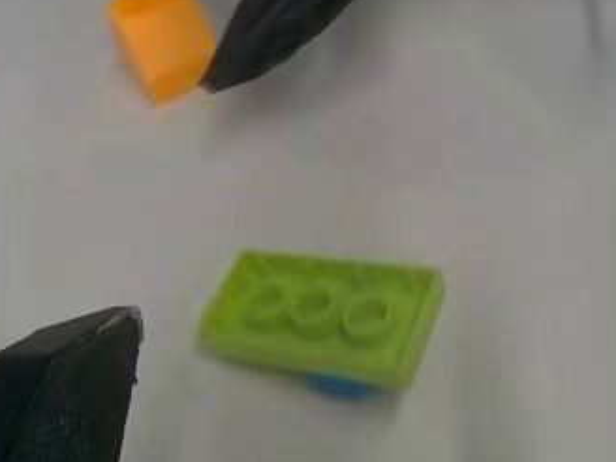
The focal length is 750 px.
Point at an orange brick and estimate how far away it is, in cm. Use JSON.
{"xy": [158, 38], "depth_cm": 26.4}
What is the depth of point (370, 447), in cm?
18.7
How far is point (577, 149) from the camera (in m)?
0.25
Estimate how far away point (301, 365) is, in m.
0.19
